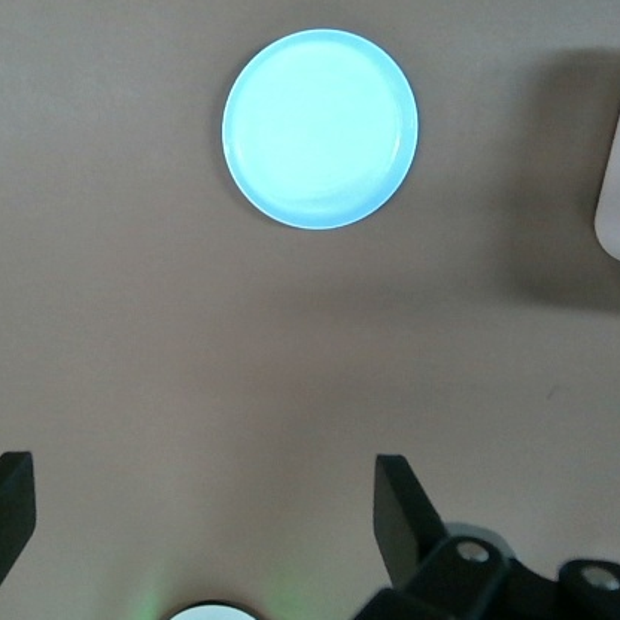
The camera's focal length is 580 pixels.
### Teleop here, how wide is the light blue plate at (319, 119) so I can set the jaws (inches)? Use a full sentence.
The light blue plate at (319, 119) has a width of 7 inches.

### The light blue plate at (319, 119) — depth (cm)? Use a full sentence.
The light blue plate at (319, 119) appears at a camera distance of 56 centimeters.

